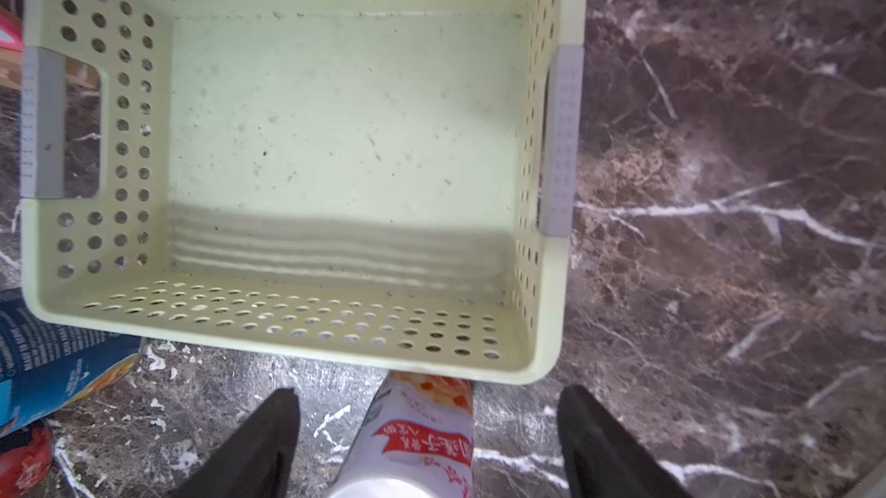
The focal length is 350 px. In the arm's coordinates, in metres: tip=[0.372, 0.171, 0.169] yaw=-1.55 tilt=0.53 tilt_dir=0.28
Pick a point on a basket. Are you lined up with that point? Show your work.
Basket: pixel (336, 58)
Going straight down, the gripper lands at: (456, 297)
Gap right in the picture ≈ -0.087 m
Gap up in the picture ≈ 0.161 m
Picture right, in the arm's axes = (cos(yaw), sin(yaw)) = (cos(-1.55), sin(-1.55)) = (0.021, -1.000)
Picture up, in the arm's axes = (-sin(yaw), cos(yaw)) = (1.000, 0.021)
Move = gap right · picture right + gap up · picture up = -0.087 · (0.021, -1.000) + 0.161 · (1.000, 0.021) = (0.159, 0.090) m
Target = tip + move = (0.372, 0.171) + (0.159, 0.090) = (0.531, 0.261) m
Distance to move = √(0.159² + 0.090²) = 0.183 m
Lined up (within 0.02 m)? 0.183 ≥ 0.02, so no
